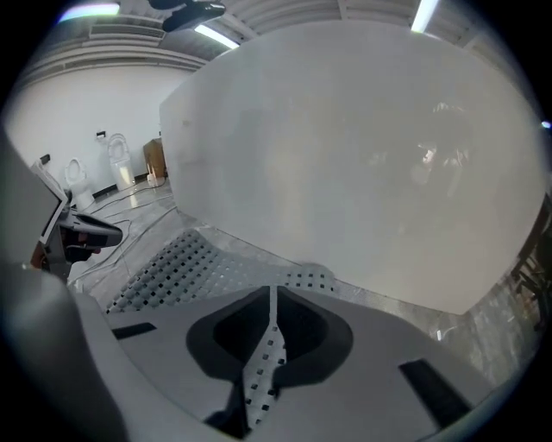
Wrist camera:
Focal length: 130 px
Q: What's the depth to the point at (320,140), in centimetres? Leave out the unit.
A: 20.1
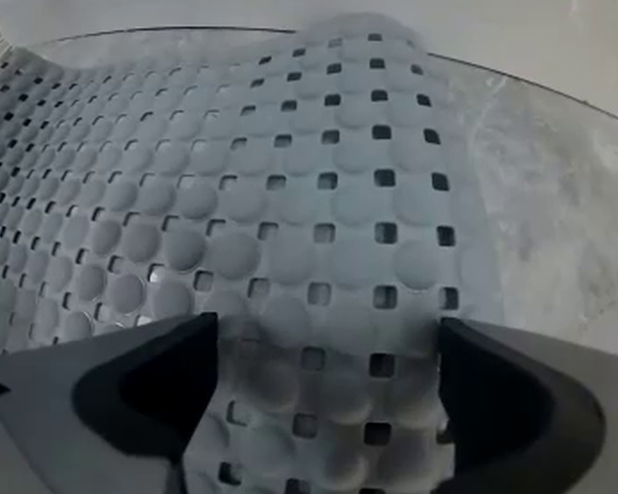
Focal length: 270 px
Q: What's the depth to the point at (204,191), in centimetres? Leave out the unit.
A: 12.3
